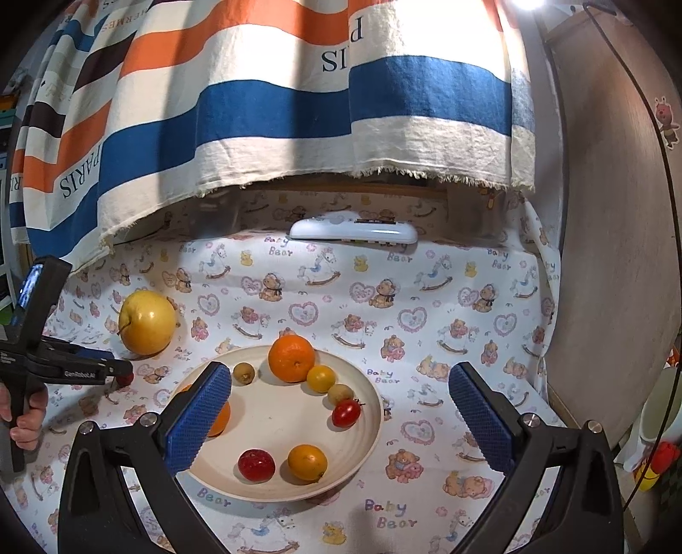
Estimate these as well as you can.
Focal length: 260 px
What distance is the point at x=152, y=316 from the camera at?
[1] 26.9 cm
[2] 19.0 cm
1

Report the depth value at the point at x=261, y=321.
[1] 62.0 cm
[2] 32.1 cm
2

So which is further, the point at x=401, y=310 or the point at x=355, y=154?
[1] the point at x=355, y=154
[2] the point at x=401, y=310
2

